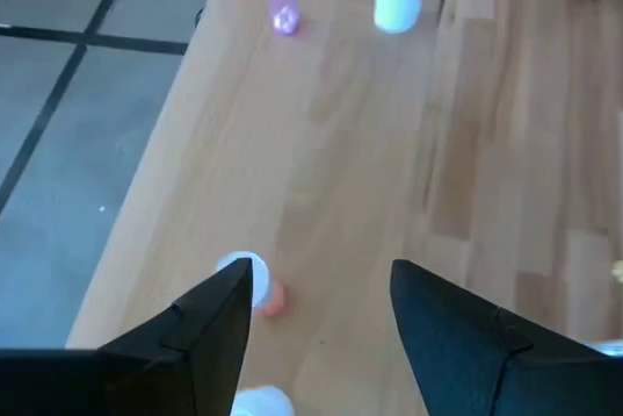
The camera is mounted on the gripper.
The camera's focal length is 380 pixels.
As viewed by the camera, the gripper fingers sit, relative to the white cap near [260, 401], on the right.
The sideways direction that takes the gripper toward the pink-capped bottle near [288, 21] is left.
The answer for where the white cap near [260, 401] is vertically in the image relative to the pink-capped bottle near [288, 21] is down.
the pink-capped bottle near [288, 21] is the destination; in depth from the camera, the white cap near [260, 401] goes farther
